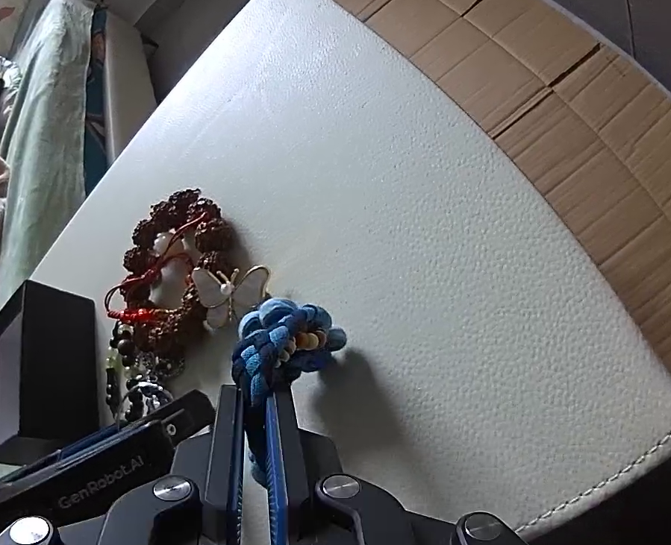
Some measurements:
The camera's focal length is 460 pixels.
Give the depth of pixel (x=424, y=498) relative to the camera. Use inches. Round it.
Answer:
5
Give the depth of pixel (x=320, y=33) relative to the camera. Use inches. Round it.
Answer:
9
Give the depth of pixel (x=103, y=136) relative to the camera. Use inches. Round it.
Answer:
33
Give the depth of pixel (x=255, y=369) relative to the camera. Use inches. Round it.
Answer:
5
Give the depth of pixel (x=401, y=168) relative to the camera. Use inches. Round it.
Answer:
7
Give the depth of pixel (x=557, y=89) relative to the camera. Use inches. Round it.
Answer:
24
